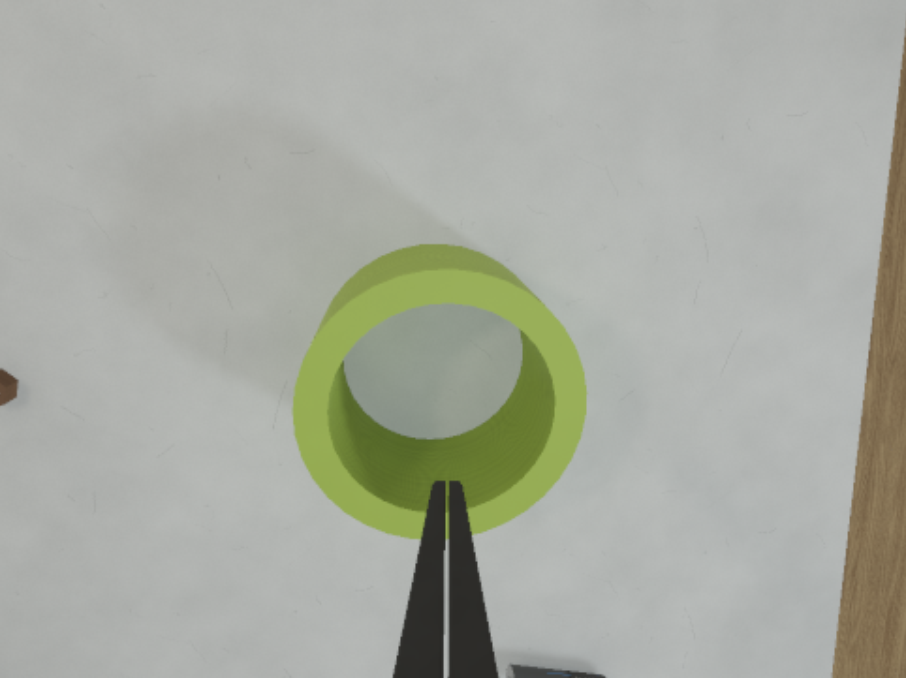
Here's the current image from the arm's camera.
how far left-right is the surface at <168, 551> relative to the hand
(in cm) No need to be exact. Digits only. Use signs: + is right.
-12

For the fingertips, which is closer: the roll of tape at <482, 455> or the surface at <623, 389>?
roll of tape

How far should the fingers shift up or down, in the wrist frame, to be in line with the surface at <814, 515> in cm? No need to be exact. Digits only. Use signs: + is down.
14

Would lining up on the surface at <814, 515> mean heading right? Reply YES or NO.
YES

Tell me the up/down offset of the surface at <168, 551> relative to the end effector's line of sight in the wrist image. (in cm) No need to be exact. Digits only. Use signs: + is down.
13

How deep is the surface at <168, 551> relative to the fingertips, in the gripper's pointing direction in cm? No need to be exact. Digits only.
7

find the forward offset of the surface at <814, 515> from the fingertips along the tool axis
(in cm) No need to be exact. Digits only.
10

